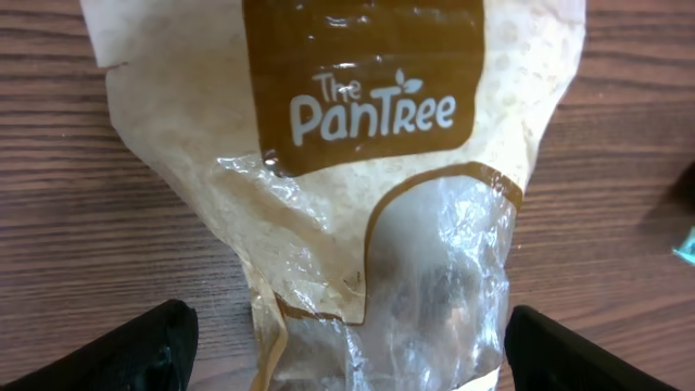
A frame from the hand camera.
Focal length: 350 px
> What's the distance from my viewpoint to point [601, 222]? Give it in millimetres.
Somewhere near 169 millimetres.
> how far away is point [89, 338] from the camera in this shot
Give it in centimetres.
It's 15 centimetres away.
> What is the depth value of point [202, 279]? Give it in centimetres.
I'd say 15 centimetres.
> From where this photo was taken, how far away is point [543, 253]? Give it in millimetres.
Approximately 171 millimetres.
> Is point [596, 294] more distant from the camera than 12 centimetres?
yes
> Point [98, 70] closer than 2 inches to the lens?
no
